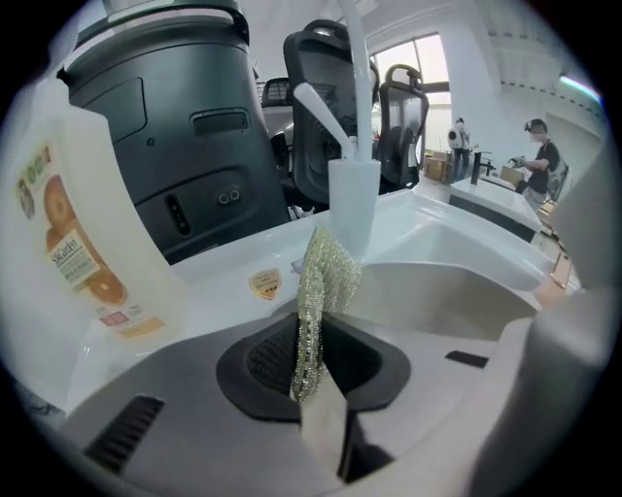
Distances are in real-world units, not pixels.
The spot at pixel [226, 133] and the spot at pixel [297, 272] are 0.314 m apart.
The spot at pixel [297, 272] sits 0.174 m from the camera.
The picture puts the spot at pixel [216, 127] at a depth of 0.218 m.
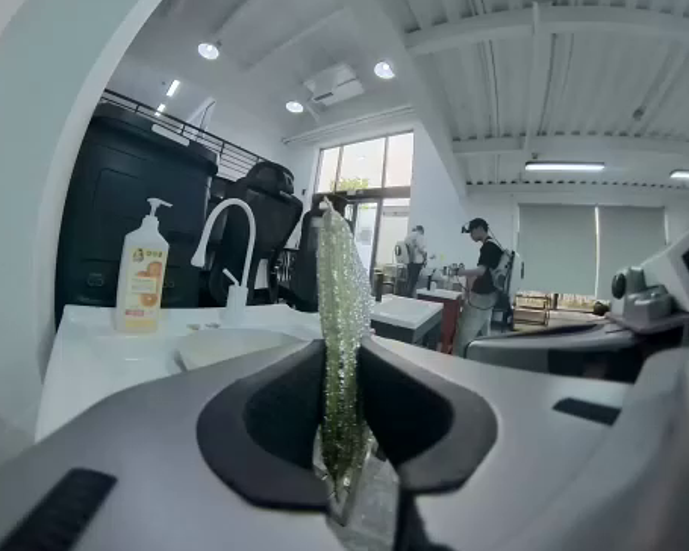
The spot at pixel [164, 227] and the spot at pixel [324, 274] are 0.751 m apart.
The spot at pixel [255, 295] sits 1.102 m from the camera.
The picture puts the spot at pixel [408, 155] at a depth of 5.014 m.
